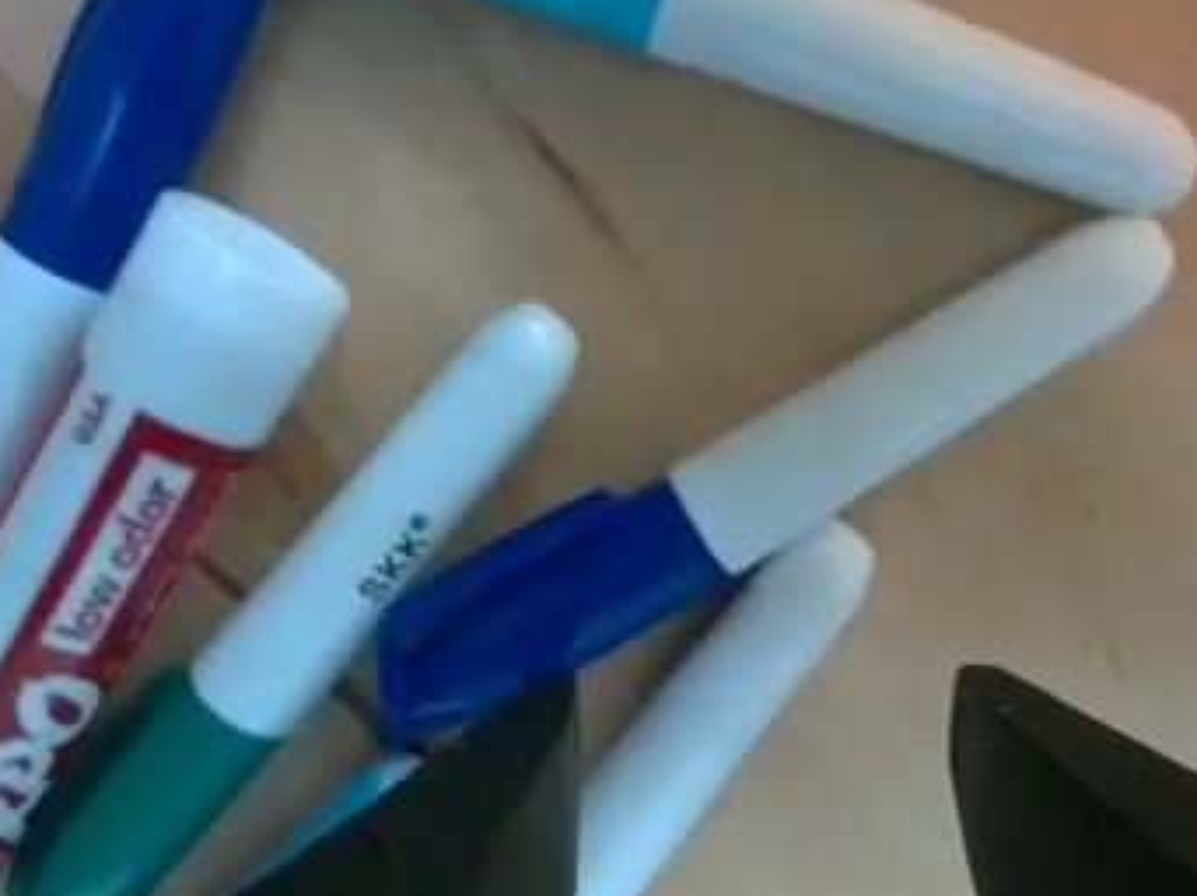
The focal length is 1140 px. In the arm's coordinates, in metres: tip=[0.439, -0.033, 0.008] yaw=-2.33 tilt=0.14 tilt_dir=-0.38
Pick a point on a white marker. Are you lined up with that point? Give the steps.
White marker: pixel (705, 736)
Spot straight below the gripper: (788, 692)
Offset right in the picture ≈ -0.008 m
Offset up in the picture ≈ -0.005 m
Picture right, in the arm's axes = (cos(yaw), sin(yaw)) = (cos(-2.33), sin(-2.33)) = (-0.688, -0.725)
Picture up, in the arm's axes = (-sin(yaw), cos(yaw)) = (0.725, -0.688)
Move = offset right × picture right + offset up × picture up = -0.008 × (-0.688, -0.725) + (-0.005) × (0.725, -0.688) = (0.002, 0.009) m
Target = tip + move = (0.439, -0.033) + (0.002, 0.009) = (0.441, -0.024) m
Length of the move = √(0.002² + 0.009²) = 0.009 m
Lined up (within 0.02 m)? 0.009 < 0.02, so yes
